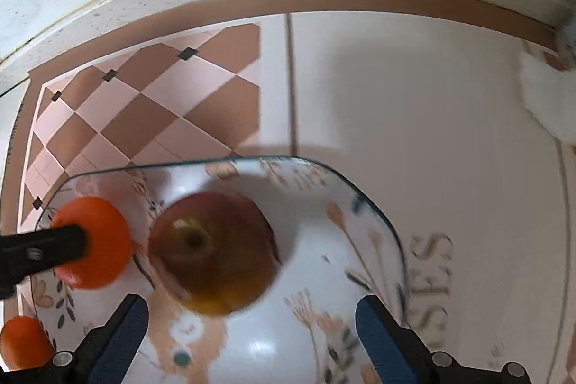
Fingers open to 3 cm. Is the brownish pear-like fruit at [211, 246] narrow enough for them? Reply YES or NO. NO
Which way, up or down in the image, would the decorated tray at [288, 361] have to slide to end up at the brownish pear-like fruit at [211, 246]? up
